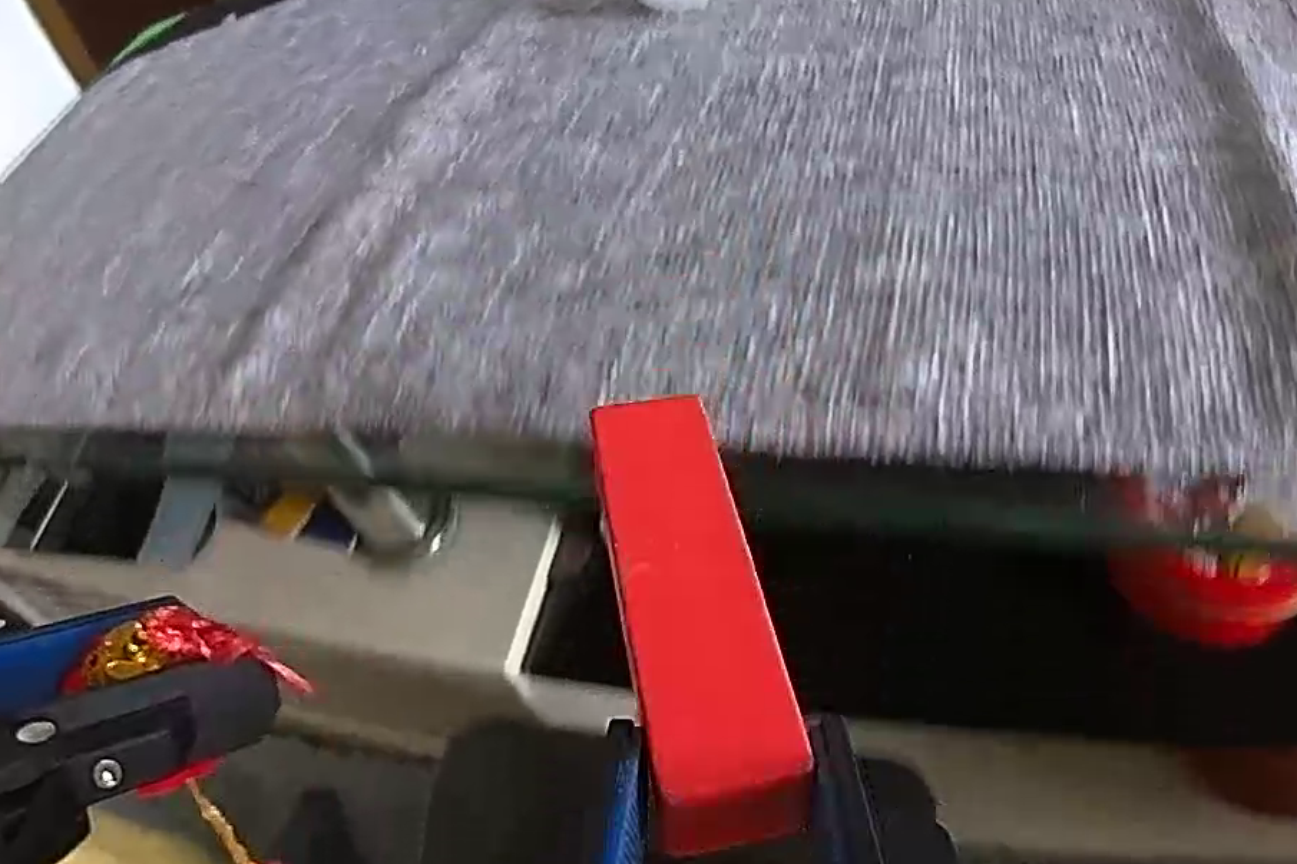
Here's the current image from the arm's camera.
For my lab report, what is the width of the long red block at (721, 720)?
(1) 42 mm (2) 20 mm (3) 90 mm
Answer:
2
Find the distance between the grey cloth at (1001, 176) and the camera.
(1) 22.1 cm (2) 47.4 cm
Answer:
1
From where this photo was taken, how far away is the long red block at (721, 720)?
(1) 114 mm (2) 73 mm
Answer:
1
